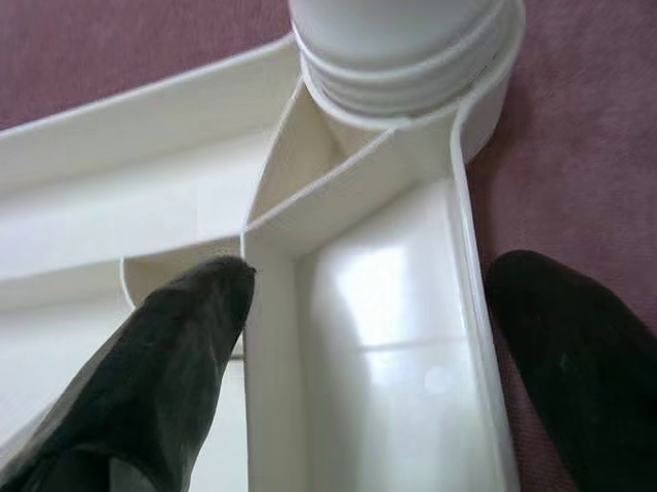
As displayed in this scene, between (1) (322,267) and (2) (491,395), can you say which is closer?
(2) (491,395)

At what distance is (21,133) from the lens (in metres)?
0.172

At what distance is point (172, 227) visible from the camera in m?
0.170

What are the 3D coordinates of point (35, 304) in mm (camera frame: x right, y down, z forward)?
(-129, 26, 181)

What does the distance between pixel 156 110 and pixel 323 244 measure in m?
0.083

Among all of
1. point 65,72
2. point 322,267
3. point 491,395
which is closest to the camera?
point 491,395

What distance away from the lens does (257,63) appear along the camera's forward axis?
0.132m

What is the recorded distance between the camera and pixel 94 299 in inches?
6.72

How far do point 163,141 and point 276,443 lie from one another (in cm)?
12.4

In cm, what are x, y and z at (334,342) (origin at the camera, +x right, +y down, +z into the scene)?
(0.1, 3.1, 13.4)

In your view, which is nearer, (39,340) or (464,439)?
(464,439)

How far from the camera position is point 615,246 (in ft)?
0.365

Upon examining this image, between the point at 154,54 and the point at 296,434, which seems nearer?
the point at 296,434

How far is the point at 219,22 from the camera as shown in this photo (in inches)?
7.57

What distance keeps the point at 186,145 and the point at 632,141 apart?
6.12 inches

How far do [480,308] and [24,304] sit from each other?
0.623 ft

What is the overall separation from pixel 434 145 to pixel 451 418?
0.075 metres

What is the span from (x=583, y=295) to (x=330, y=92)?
0.072 m

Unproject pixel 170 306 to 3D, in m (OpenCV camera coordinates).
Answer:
(-0.027, 0.011, 0.071)

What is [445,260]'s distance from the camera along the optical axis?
12.5 cm

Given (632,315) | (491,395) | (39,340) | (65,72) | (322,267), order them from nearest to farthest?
(632,315), (491,395), (322,267), (39,340), (65,72)

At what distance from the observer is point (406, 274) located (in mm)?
130

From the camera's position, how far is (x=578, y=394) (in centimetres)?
6.5
